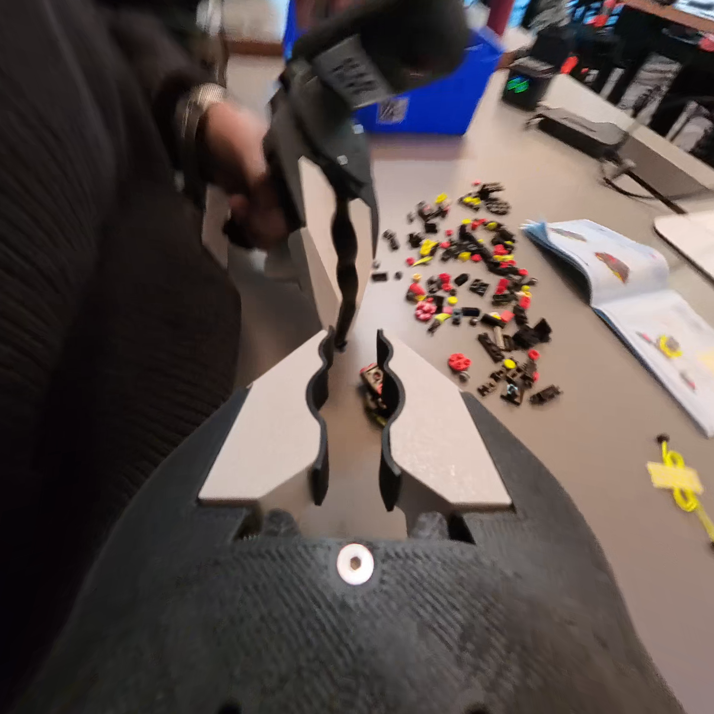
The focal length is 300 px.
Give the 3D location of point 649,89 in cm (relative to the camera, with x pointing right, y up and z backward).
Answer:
(137.7, 125.8, -140.8)

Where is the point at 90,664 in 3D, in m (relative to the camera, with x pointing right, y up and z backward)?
(-0.036, -0.042, -0.041)

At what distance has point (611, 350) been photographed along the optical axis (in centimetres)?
26.9

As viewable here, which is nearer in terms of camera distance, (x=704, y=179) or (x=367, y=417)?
(x=367, y=417)

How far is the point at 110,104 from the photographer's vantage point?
0.467 ft

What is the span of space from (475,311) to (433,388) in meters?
0.20

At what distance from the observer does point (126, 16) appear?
0.721 ft

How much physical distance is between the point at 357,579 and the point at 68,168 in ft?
0.48

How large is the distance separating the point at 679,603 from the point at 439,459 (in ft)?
0.74

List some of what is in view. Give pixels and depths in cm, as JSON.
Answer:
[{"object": "blue bin", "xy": [425, 104], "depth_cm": 43.9}, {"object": "open instruction booklet", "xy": [626, 293], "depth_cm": 30.4}]

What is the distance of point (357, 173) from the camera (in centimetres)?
19.8

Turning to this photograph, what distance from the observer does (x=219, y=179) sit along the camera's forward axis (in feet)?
0.78

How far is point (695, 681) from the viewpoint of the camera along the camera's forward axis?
15.5cm

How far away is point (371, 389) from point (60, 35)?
0.21 metres

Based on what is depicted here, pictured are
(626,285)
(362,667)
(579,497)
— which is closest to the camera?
(362,667)

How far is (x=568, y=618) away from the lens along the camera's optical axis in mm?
44

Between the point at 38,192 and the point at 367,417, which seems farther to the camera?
the point at 367,417

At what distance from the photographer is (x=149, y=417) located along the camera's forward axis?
0.493 feet
